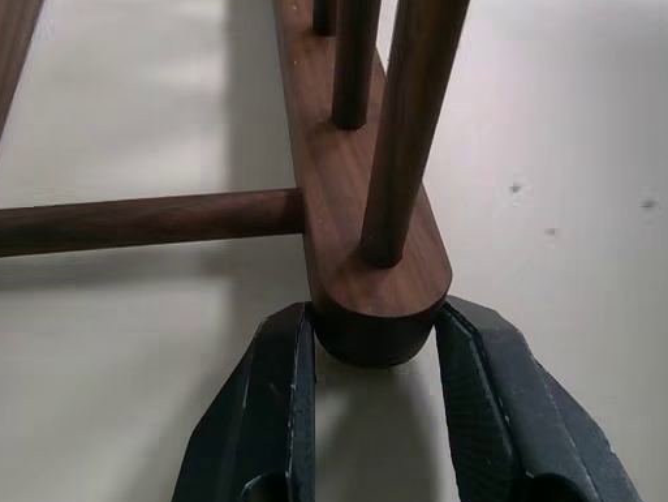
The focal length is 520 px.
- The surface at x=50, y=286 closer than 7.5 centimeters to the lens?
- No.
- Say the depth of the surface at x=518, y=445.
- About 0.060 meters.
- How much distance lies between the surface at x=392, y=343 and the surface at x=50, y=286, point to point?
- About 0.079 meters.
